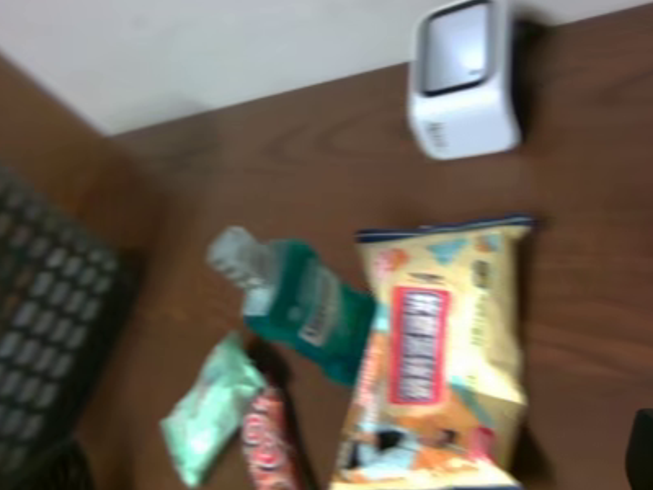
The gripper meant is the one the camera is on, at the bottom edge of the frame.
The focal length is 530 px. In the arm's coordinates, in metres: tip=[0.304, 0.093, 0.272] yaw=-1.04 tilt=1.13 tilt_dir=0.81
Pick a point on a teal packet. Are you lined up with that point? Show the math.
Teal packet: at (201, 425)
Where the gripper would land if it went straight down: below the picture
Offset right in the picture ≈ -0.298 m
Offset up in the picture ≈ 0.142 m
Picture right, in the arm's axes = (cos(yaw), sin(yaw)) = (cos(-1.04), sin(-1.04)) = (0.506, -0.862)
Picture up, in the arm's axes = (-sin(yaw), cos(yaw)) = (0.862, 0.506)
Move = offset right × picture right + offset up × picture up = -0.298 × (0.506, -0.862) + 0.142 × (0.862, 0.506) = (-0.028, 0.329) m
New position = tip + move = (0.304, 0.093) + (-0.028, 0.329) = (0.276, 0.422) m
Length of the move = √((-0.028)² + 0.329²) = 0.330 m
Lined up (within 0.02 m)? 0.330 ≥ 0.02, so no
